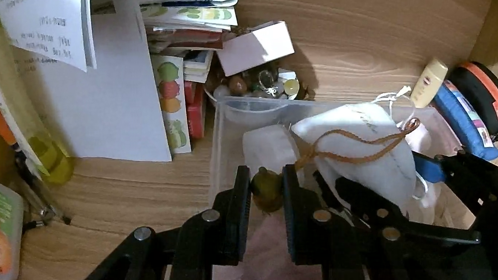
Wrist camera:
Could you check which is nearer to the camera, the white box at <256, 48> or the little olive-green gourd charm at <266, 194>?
The little olive-green gourd charm
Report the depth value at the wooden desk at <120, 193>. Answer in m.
0.178 metres
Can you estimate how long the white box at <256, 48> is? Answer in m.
0.072 metres
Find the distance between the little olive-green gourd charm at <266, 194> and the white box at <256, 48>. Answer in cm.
14.4 centimetres
